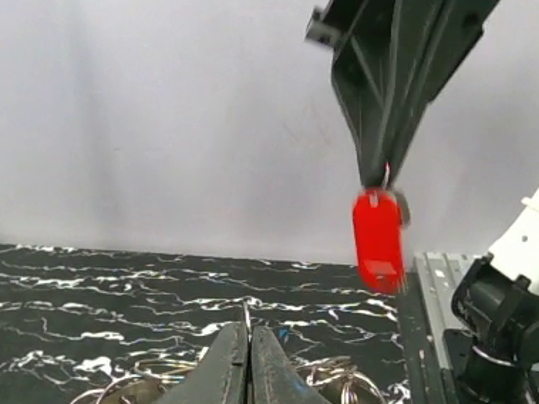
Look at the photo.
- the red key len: 4.7 cm
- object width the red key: 2.0 cm
